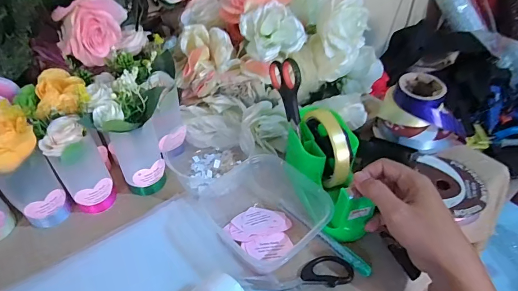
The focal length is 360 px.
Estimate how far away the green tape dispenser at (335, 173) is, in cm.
40.0
